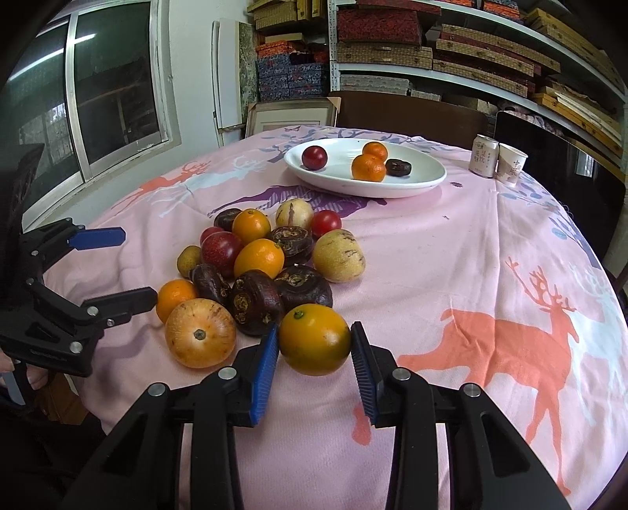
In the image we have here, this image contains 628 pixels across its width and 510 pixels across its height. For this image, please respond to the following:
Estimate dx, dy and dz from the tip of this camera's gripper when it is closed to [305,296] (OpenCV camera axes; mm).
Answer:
(-7, -18, 23)

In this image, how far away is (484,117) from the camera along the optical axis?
31.95 inches

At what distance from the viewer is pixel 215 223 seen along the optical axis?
0.242 meters

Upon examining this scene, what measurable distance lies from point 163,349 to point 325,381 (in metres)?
0.106

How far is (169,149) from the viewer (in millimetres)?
1079

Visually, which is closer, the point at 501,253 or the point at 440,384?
the point at 440,384

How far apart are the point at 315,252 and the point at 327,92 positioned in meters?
1.475

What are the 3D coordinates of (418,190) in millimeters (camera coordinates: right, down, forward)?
(125, -94, 267)

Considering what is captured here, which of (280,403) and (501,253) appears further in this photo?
(501,253)

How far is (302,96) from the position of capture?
4.218 feet

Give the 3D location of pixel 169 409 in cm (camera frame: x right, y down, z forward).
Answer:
(-4.7, 4.6, 5.7)

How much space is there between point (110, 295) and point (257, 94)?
184.4cm

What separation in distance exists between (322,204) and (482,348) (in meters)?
0.234

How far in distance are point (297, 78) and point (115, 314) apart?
5.505 ft

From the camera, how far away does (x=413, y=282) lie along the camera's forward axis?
0.187 metres

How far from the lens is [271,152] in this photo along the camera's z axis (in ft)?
1.619

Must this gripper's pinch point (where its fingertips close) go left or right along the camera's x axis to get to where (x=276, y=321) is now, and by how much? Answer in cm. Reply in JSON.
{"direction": "left", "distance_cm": 2.4}

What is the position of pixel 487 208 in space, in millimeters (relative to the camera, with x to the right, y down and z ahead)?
(259, -90, 291)

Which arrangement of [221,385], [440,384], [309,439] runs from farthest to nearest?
[440,384], [309,439], [221,385]

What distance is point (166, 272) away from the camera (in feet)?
0.665

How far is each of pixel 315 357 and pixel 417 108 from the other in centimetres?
133.3

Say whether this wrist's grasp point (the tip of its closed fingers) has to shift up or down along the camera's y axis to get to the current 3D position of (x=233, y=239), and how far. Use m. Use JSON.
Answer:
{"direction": "up", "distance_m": 0.059}

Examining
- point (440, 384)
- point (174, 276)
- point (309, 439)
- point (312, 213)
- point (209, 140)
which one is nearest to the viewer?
point (309, 439)

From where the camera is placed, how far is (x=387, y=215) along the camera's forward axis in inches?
10.57

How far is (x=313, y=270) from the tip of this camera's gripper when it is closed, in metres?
0.056

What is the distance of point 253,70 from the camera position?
4.092 ft

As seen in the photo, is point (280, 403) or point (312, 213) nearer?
point (280, 403)
